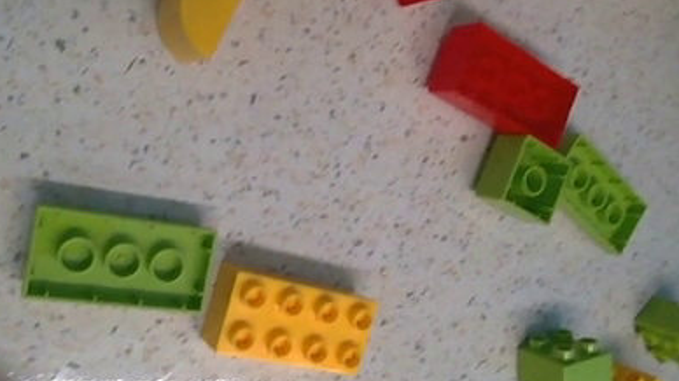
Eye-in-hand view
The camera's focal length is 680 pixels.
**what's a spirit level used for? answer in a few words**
checking if a surface is level

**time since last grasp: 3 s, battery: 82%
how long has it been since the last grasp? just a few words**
3 seconds

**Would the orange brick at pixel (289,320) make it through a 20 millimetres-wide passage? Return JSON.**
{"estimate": false}

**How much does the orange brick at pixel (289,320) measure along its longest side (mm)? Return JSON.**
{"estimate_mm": 66}

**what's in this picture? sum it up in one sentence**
some colourful toy building bricks are scattered on a pale speckled surface, a few of them upside down.

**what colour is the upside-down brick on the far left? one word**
green

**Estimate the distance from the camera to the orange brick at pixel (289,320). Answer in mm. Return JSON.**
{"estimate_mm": 260}

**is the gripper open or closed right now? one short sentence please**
i can't tell, because no gripper fingers are clearly visible in the photo.

